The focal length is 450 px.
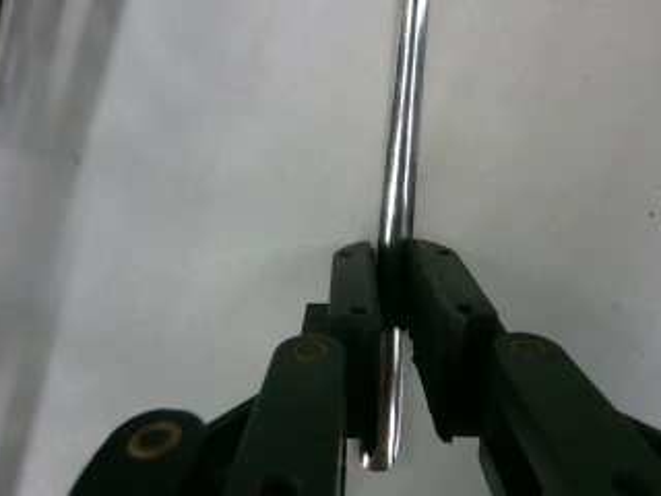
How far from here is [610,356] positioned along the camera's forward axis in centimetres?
10.7

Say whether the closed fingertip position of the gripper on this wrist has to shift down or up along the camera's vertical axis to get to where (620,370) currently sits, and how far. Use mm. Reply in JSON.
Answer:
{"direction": "down", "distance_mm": 23}

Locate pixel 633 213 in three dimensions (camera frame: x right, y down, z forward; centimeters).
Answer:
(7.1, -0.8, 10.1)

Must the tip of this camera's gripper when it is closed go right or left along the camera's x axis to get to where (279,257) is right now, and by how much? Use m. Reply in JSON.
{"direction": "left", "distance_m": 0.028}

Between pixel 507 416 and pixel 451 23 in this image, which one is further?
pixel 451 23

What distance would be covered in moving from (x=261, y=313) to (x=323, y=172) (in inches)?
1.49

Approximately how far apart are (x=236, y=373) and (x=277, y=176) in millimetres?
51

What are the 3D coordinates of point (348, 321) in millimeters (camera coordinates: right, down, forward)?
(3, 11, 70)

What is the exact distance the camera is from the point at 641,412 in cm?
10.8

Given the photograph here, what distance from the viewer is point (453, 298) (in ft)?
0.24

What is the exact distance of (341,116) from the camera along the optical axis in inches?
4.07

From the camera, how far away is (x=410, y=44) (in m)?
0.10

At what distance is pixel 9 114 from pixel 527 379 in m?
0.12

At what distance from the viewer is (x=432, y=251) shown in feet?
0.30

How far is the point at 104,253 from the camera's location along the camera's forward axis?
0.371ft

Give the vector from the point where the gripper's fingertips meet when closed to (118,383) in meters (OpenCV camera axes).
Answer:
(-0.070, 0.027, 0.006)

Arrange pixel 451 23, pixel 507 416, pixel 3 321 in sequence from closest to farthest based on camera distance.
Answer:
pixel 507 416 → pixel 451 23 → pixel 3 321

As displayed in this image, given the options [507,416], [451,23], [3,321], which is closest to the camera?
[507,416]

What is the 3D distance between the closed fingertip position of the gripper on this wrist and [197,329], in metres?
0.05

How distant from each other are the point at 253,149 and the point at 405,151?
0.04m

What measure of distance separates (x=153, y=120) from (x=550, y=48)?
92mm

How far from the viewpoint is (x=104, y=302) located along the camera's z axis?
11.5 cm

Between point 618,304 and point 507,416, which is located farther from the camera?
point 618,304

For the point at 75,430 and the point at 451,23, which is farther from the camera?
the point at 75,430

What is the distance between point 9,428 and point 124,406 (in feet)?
0.11

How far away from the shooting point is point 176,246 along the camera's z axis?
0.366 feet

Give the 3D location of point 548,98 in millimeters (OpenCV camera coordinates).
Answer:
(49, -34, 99)
